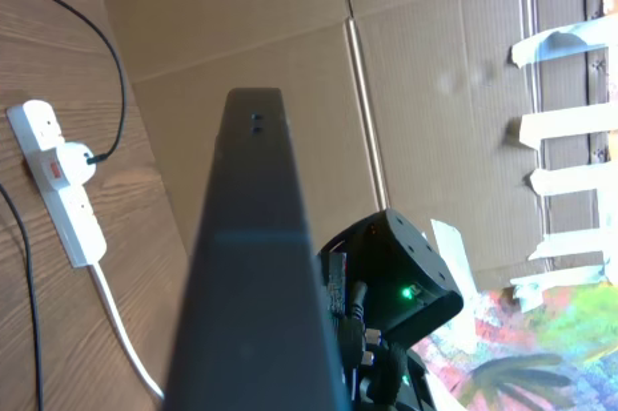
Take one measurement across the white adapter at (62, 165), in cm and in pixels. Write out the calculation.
Actual size: about 20.3 cm
Edges: (34, 100), (101, 255)
Size in the image = sqrt((101 - 34)^2 + (255 - 100)^2) = 169 px
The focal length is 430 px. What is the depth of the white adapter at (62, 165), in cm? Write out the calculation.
Distance from the camera = focal length * actual size / size in the image = 430 * 20.3 / 169 = 51.7 cm
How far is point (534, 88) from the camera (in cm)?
80.9
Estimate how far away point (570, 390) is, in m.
1.03
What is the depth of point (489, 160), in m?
0.87
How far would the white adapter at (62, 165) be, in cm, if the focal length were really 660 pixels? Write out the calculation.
Distance from the camera = focal length * actual size / size in the image = 660 * 20.3 / 169 = 79.3 cm
